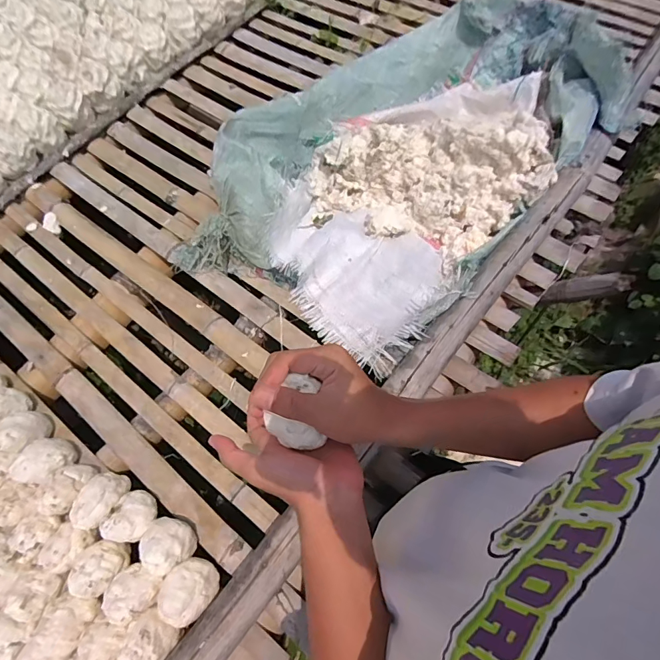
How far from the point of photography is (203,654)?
425 mm

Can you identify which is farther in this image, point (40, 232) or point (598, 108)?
point (40, 232)

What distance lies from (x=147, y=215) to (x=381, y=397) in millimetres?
779

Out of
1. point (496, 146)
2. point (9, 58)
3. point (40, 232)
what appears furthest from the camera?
point (9, 58)

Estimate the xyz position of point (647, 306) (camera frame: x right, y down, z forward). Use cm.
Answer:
(99.2, -5.5, 135.4)

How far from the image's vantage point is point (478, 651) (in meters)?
0.17

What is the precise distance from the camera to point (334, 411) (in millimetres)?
340

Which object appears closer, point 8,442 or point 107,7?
point 8,442

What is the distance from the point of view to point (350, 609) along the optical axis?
29.7cm

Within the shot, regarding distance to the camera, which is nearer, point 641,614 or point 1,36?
point 641,614

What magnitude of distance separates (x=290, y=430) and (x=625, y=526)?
0.24 m

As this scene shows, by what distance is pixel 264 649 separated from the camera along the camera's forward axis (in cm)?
49.2

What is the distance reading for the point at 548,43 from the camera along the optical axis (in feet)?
2.85

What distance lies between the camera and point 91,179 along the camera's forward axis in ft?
3.27

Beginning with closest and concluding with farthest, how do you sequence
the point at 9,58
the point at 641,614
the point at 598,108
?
the point at 641,614 < the point at 598,108 < the point at 9,58

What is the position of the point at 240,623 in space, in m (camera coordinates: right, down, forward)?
(-0.106, 0.348, 0.451)

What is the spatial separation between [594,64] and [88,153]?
1.05 m

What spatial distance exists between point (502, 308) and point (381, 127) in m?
0.39

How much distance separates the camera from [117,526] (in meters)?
0.53

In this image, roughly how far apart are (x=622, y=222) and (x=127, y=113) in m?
1.83

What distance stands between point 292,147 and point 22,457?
0.74 meters

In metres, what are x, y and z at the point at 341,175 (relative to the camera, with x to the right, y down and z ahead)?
(0.022, -0.282, 0.861)

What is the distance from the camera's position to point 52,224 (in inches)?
36.51
